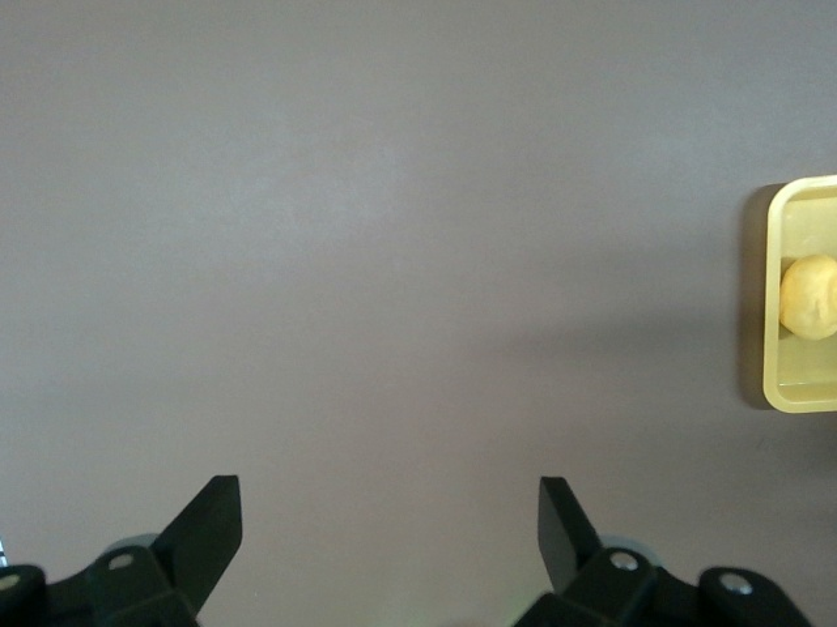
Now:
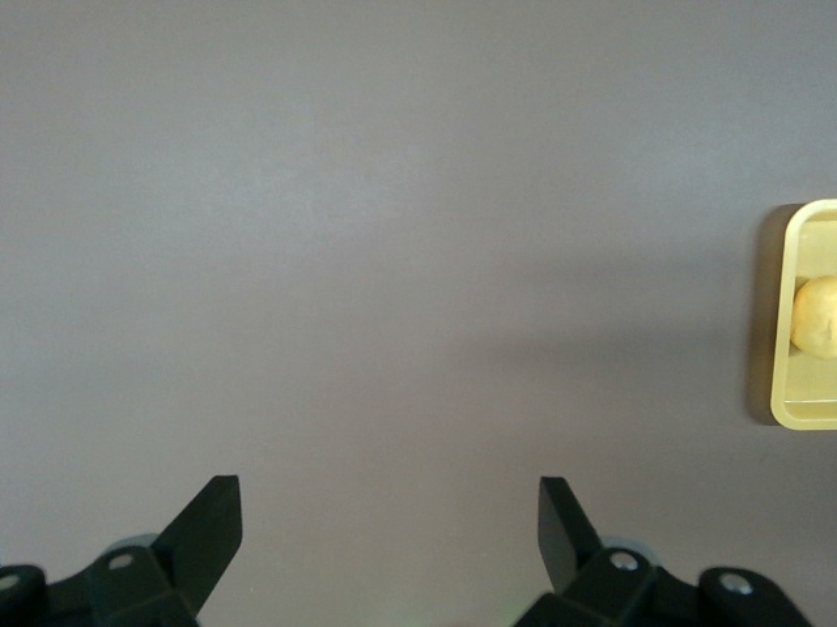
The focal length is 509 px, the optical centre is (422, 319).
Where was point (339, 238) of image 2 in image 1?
[321, 242]
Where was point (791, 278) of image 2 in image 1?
[777, 259]
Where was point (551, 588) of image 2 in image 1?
on the gripper
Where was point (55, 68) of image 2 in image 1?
[37, 90]
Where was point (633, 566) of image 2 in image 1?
on the gripper
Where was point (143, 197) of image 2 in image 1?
[128, 212]
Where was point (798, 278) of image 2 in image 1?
[784, 259]
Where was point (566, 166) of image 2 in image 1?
[543, 158]
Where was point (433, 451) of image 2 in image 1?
[426, 449]
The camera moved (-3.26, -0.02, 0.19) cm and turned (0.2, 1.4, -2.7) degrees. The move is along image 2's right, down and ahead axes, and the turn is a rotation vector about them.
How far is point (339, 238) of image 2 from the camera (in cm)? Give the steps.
Match in image 1: (321, 242)
Lens distortion: small
Corrected for the turn = (321, 242) rotated by (-0.2, -1.4, 2.7) degrees = (312, 238)
Shift in x = 312 - 339 = -27 px
Pixels from centre = 312 - 422 = -110 px
Depth = (focal length × move right - pixels from centre × move ahead) / shift = (509 × (-3.26) - (-110) × 0.19) / (-27) = (-1659.34 - (-20.9)) / (-27) = -1638.44 / (-27) = 60.7 cm
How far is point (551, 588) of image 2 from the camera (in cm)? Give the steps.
Match in image 1: it moves with the camera, so can't triangulate
Estimated depth ≈ 65.5 cm
